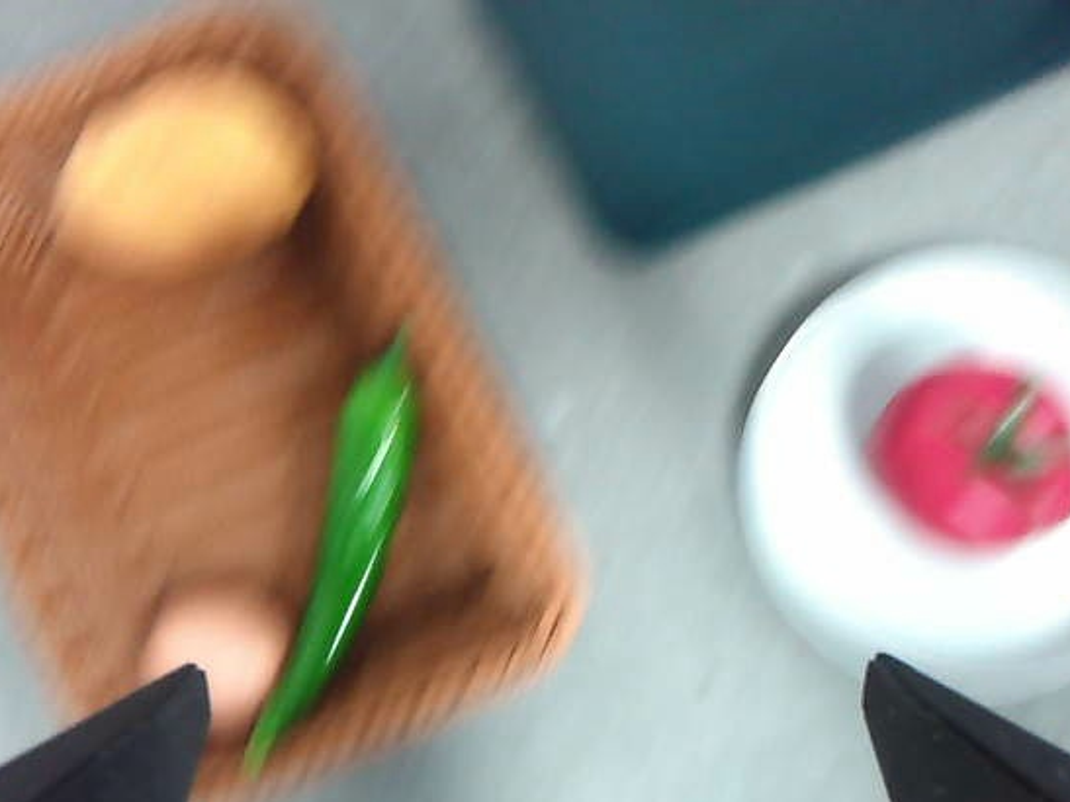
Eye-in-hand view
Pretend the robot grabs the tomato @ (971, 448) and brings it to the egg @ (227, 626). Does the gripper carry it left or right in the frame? left
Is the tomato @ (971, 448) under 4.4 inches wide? yes
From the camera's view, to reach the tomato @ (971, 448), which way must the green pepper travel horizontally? right
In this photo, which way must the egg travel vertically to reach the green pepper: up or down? up
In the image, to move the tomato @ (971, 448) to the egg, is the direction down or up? down
